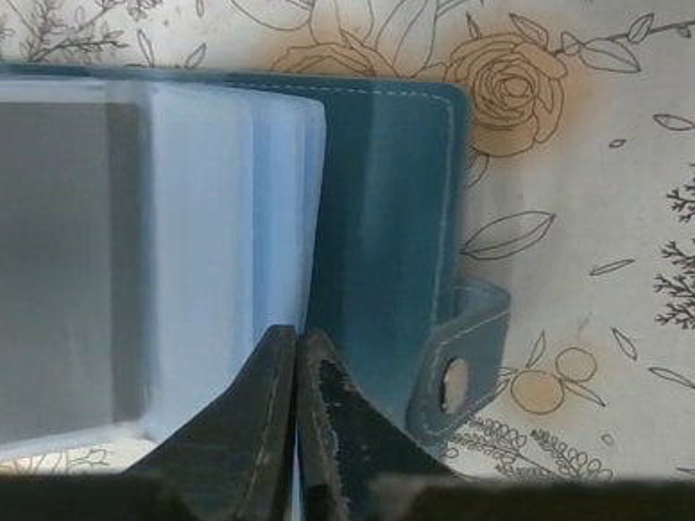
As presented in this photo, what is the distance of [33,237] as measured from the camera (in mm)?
175

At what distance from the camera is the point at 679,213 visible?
160 mm

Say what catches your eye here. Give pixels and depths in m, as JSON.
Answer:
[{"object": "grey credit card", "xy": [18, 267], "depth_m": 0.176}]

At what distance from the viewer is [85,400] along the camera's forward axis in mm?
190

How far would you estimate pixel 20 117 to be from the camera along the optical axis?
16.7 centimetres

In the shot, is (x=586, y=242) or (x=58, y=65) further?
(x=58, y=65)

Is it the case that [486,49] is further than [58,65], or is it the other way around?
[58,65]

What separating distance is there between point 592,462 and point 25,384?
5.28 inches

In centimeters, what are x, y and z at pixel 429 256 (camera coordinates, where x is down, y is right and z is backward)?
(-0.1, 1.7, -16.2)

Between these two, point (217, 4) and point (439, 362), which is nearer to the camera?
point (439, 362)

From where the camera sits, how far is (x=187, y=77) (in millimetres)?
188

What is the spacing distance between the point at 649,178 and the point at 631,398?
0.048 metres

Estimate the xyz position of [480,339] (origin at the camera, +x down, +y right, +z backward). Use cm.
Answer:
(1.7, 2.8, -16.6)

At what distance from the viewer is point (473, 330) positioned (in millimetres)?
167

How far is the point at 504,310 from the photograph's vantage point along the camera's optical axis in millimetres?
172

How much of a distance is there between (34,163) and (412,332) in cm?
9.2

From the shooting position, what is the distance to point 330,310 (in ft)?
0.533

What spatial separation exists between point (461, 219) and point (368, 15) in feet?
0.165
